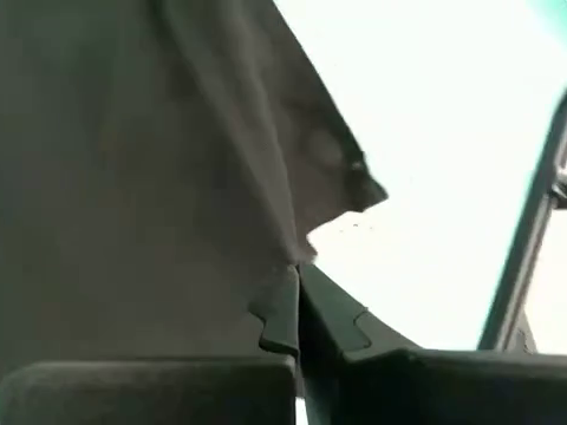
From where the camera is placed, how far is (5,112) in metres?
0.18

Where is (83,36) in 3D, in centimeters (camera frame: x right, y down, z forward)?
(-11.2, -9.8, 20.2)

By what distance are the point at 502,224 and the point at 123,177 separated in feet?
1.17

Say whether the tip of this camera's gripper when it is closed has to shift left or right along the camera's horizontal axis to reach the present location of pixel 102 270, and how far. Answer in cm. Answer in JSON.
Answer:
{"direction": "left", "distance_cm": 10.2}

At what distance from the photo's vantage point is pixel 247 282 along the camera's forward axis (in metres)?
0.24

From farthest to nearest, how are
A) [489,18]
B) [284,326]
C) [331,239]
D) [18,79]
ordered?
[489,18] → [331,239] → [18,79] → [284,326]

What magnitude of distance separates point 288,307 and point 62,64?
198 millimetres

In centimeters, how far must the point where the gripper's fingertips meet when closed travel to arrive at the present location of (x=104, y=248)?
13.8

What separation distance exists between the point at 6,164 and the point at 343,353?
0.20 m

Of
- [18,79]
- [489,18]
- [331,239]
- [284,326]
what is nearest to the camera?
[284,326]

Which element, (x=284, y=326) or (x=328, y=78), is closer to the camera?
(x=284, y=326)

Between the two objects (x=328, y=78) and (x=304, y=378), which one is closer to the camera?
(x=304, y=378)

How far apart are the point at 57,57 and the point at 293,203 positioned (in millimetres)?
168

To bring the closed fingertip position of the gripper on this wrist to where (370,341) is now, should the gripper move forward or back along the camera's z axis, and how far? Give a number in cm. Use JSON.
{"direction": "back", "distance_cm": 4.7}

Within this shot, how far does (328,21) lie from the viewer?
11.70 inches

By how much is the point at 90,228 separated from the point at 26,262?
3.5cm

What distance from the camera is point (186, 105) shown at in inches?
8.92

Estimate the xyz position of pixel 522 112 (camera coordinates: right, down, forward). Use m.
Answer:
(0.250, -0.105, 0.418)

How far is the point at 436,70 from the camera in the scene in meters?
0.36

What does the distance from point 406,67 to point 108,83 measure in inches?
9.86

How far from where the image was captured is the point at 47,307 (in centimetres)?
18.9

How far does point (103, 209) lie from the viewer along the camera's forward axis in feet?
0.67

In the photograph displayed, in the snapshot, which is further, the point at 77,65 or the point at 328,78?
the point at 328,78

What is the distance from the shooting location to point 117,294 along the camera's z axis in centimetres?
20.6

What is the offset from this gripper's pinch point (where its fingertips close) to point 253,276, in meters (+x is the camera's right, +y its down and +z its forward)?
(-0.021, 0.023, 0.134)

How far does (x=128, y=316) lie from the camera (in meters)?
0.21

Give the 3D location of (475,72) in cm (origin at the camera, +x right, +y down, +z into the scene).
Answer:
(18.6, -13.7, 38.5)
